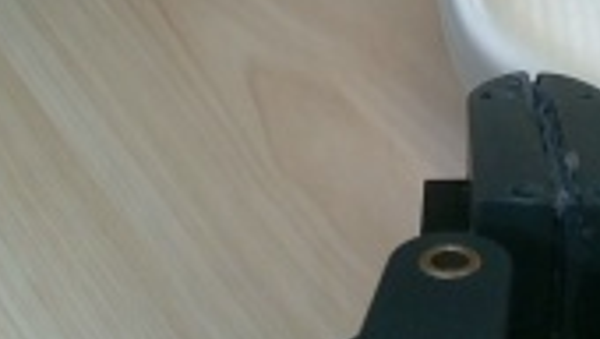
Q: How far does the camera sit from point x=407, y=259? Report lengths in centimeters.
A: 7.3
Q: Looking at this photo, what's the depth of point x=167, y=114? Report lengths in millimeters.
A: 207
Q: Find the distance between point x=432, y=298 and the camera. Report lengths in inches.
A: 2.6
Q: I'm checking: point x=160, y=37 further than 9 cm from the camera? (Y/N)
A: Y
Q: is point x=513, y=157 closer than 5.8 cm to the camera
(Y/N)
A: N
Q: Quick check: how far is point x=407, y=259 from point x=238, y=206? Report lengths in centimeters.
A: 11.7
